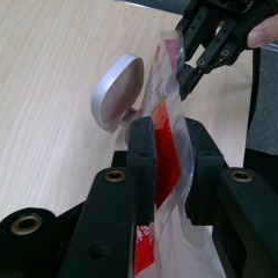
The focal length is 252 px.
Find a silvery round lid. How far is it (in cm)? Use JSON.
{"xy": [117, 90], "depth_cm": 23.9}
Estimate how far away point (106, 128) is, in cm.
26.5
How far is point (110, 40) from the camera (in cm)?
45.8
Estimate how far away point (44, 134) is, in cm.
38.9
